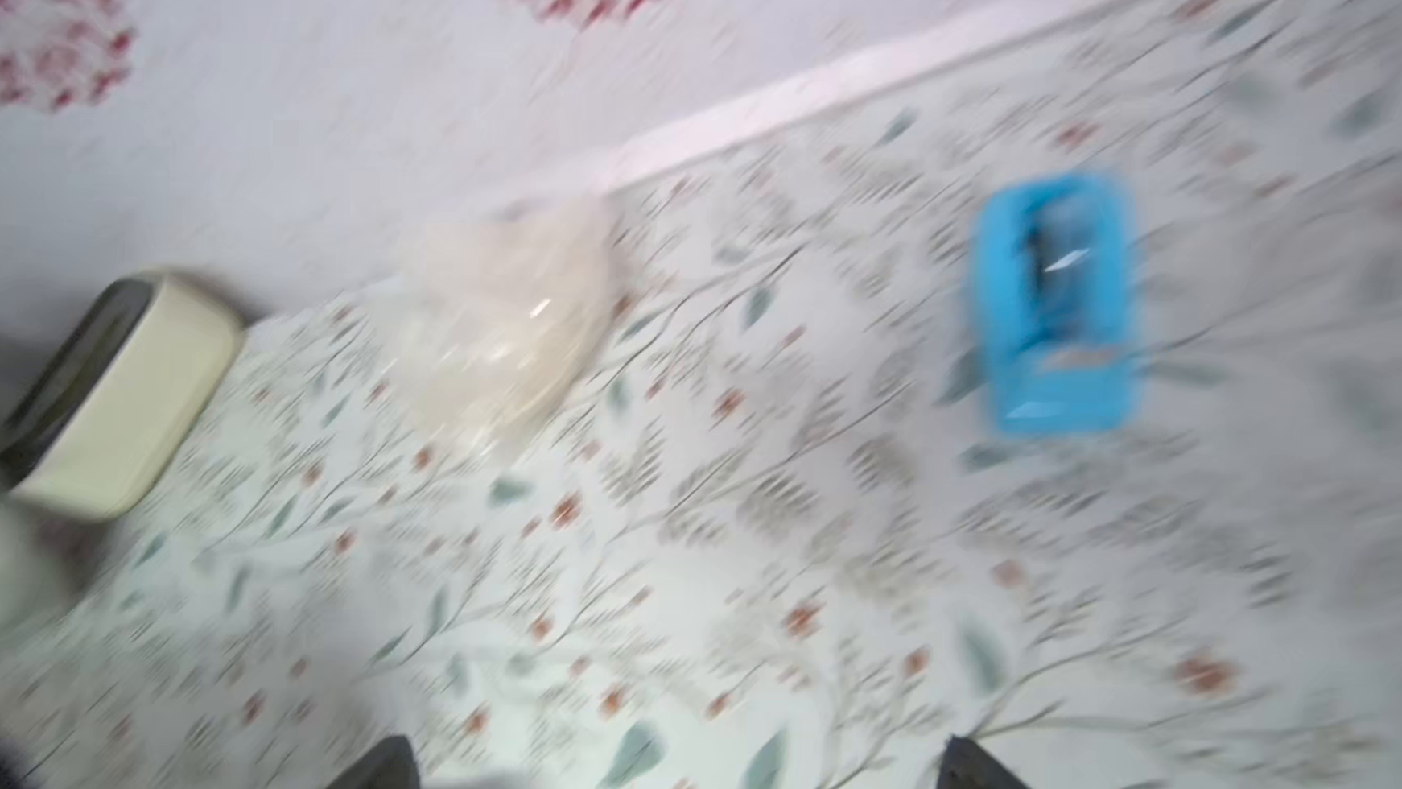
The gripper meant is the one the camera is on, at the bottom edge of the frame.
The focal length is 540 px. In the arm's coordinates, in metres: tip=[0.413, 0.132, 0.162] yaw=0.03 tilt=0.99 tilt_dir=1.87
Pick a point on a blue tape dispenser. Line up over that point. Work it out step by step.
Blue tape dispenser: pixel (1052, 234)
Going straight down, the gripper lands at: (817, 768)
Offset right in the image ≈ 0.124 m
Offset up in the image ≈ 0.186 m
Image right, in the arm's axes = (cos(yaw), sin(yaw)) = (cos(0.03), sin(0.03)) = (1.000, 0.030)
Image up, in the arm's axes = (-sin(yaw), cos(yaw)) = (-0.030, 1.000)
Move = offset right × image right + offset up × image up = 0.124 × (1.000, 0.030) + 0.186 × (-0.030, 1.000) = (0.118, 0.190) m
Goal = tip + move = (0.413, 0.132) + (0.118, 0.190) = (0.531, 0.322) m
Distance to move = √(0.118² + 0.190²) = 0.224 m
Lined up before the move (within 0.02 m)? 0.224 ≥ 0.02, so no
